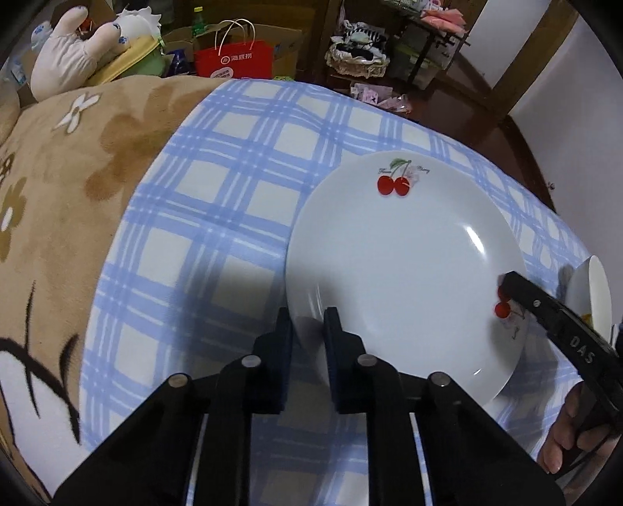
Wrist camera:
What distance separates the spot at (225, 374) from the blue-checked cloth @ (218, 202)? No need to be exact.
Around 4 inches.

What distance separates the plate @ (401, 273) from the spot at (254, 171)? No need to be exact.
Around 5 inches.

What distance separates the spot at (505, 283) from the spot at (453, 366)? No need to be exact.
Around 3 inches.

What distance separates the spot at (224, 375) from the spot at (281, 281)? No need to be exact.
Around 3 inches.

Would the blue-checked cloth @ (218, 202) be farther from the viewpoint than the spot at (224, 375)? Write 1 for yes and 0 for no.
1

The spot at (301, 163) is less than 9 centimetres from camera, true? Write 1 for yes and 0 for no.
0

